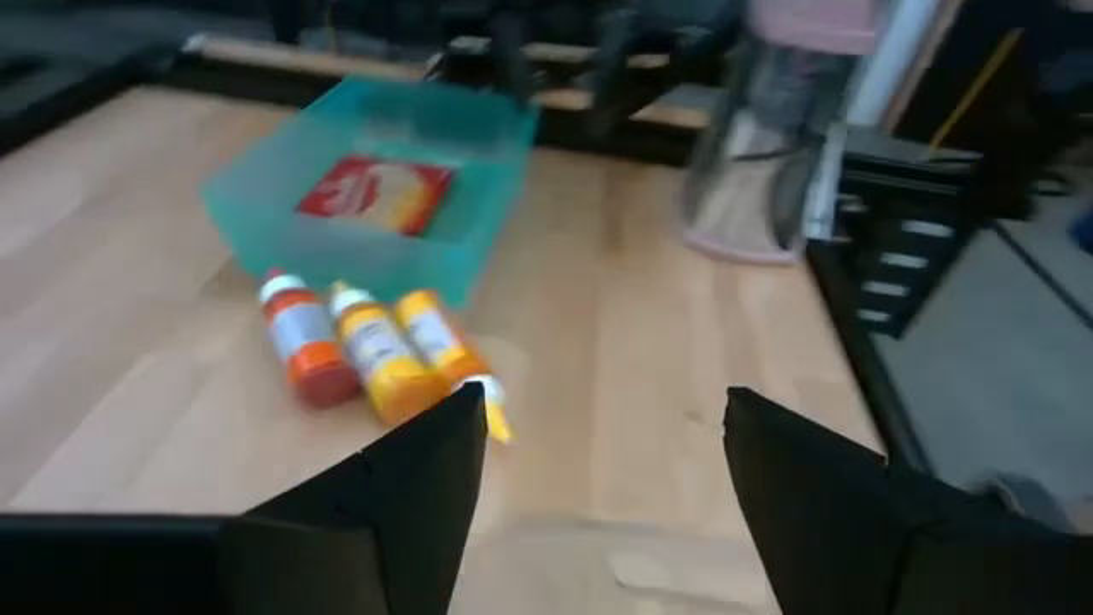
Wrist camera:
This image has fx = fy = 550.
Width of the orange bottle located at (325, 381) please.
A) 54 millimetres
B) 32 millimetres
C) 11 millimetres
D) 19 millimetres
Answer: B)
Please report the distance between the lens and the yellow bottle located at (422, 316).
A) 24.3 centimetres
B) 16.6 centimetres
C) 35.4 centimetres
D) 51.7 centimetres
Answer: C)
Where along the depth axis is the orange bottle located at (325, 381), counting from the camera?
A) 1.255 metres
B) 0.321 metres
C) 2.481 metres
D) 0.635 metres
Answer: B)
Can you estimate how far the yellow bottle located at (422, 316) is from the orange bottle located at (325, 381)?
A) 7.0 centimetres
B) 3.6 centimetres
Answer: A)
